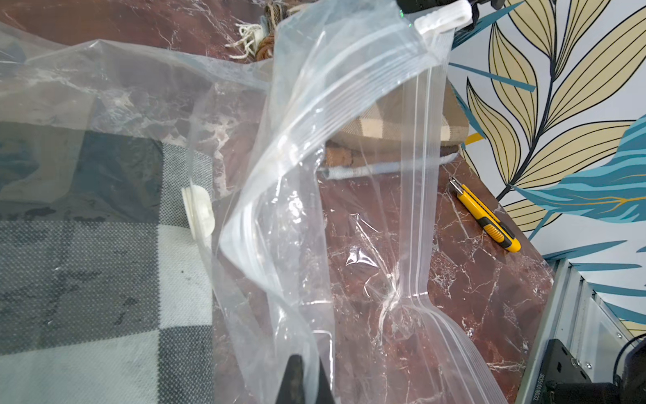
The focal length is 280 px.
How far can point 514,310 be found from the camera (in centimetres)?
43.1

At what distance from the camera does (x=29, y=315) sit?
0.543 feet

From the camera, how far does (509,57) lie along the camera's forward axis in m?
0.539

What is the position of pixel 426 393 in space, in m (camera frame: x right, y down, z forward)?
(0.106, 0.186, 0.289)

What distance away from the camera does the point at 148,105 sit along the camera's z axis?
28.6 centimetres

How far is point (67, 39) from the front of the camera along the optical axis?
10.85 inches

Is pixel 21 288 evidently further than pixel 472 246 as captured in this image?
No

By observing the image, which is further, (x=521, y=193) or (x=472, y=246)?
(x=521, y=193)

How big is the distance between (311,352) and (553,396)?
425 mm

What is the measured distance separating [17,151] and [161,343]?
0.187m

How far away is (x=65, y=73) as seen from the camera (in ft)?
0.842

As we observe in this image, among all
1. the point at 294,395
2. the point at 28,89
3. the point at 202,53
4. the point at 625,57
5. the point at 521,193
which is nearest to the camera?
the point at 294,395

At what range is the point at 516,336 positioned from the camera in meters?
0.405

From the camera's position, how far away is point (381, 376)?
0.274 metres

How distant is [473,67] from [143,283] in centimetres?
65.9

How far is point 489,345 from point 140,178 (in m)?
0.449

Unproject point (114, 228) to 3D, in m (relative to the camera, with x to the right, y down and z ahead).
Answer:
(-0.171, 0.021, 0.212)

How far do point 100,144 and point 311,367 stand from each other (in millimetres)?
273

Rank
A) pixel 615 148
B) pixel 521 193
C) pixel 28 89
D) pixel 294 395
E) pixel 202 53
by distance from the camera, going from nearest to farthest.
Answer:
pixel 294 395 < pixel 28 89 < pixel 202 53 < pixel 615 148 < pixel 521 193

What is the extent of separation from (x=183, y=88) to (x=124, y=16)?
0.390 ft

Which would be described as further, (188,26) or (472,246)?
(472,246)

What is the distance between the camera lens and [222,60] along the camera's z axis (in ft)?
1.226

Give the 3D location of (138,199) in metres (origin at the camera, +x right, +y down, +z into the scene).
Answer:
(-0.164, -0.002, 0.232)
